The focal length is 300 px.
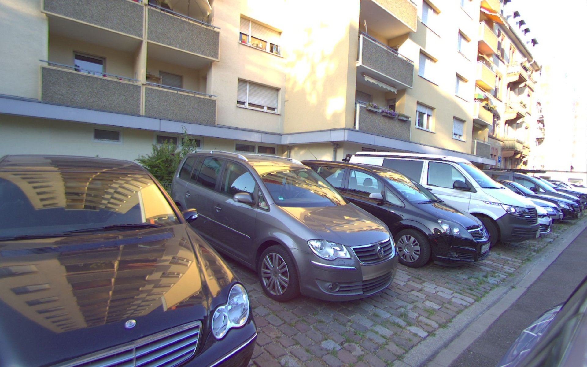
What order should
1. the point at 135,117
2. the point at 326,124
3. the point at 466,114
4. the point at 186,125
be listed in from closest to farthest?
the point at 135,117
the point at 186,125
the point at 326,124
the point at 466,114

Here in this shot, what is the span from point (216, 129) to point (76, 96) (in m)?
4.74

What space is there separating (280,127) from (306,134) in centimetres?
247

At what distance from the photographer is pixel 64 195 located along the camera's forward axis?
3.78 meters

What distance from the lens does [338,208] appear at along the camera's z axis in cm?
402

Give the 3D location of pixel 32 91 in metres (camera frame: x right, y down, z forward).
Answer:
(-7.97, -2.64, 9.43)

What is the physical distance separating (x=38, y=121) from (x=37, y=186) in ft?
28.6

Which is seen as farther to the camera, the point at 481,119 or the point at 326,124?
the point at 481,119

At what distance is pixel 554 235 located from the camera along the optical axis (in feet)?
27.8

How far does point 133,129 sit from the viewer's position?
11.3m

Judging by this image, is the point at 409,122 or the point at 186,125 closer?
the point at 186,125

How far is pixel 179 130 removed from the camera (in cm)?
1153

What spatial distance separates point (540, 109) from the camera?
35.2m

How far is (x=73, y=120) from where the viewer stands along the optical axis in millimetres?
9569

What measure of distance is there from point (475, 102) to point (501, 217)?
63.3ft

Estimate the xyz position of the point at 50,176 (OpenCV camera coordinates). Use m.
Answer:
(-2.18, -0.03, 2.77)

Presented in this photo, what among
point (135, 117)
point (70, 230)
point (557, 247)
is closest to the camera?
point (70, 230)

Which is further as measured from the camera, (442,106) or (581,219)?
(442,106)

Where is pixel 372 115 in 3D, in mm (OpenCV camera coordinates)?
(3588, -2684, 13109)

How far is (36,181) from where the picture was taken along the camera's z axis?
2.98m

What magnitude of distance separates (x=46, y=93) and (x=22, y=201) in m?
7.84

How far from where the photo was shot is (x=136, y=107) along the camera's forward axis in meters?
11.0

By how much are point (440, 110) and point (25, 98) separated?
19452 millimetres
